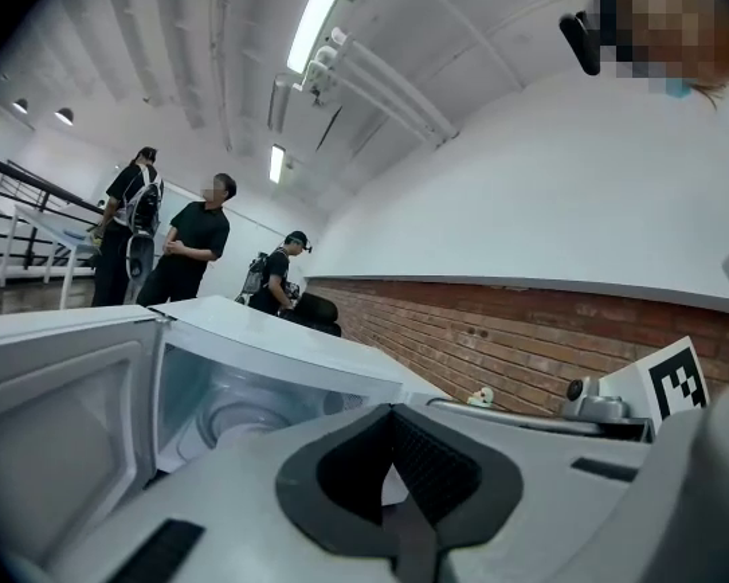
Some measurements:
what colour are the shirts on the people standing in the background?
The shirts are black.

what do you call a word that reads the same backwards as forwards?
a palindrome

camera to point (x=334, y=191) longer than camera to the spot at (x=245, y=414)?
Yep.

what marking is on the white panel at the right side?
black and white square fiducial-style marker

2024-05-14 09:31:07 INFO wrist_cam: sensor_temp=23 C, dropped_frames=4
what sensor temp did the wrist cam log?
The logged sensor temperature was 23 C.

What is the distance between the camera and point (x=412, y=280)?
Somewhere near 133 cm.

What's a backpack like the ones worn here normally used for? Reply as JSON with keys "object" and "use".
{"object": "backpack", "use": "carrying things on your back"}

